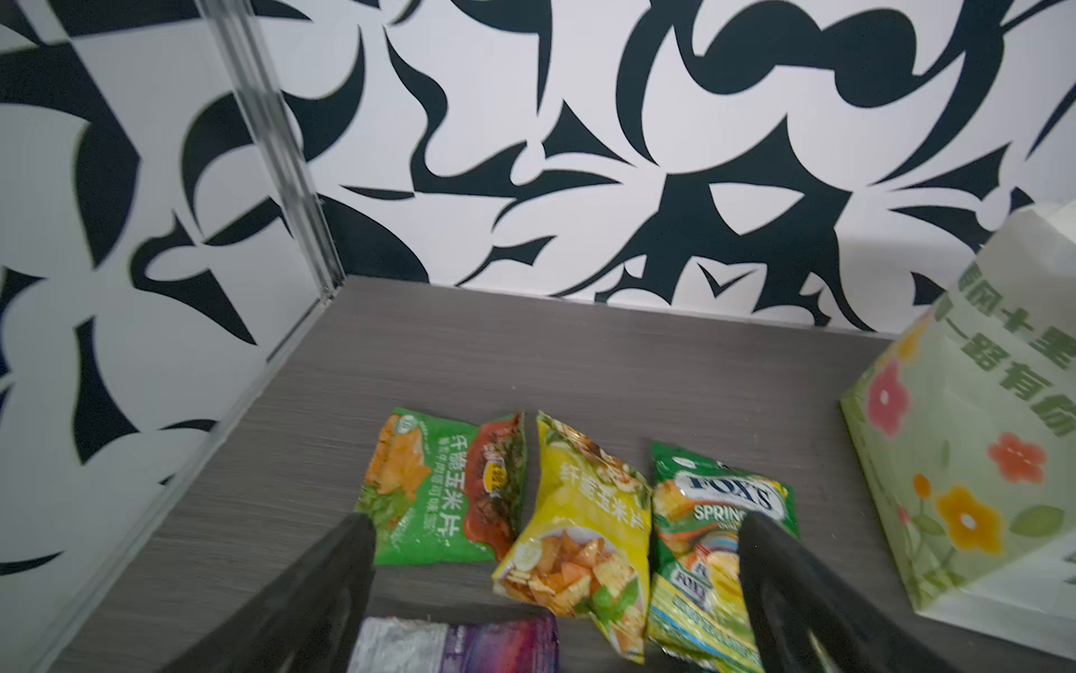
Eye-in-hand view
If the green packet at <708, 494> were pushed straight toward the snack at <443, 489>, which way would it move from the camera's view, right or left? left
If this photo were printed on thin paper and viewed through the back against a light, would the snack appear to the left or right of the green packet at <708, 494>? right
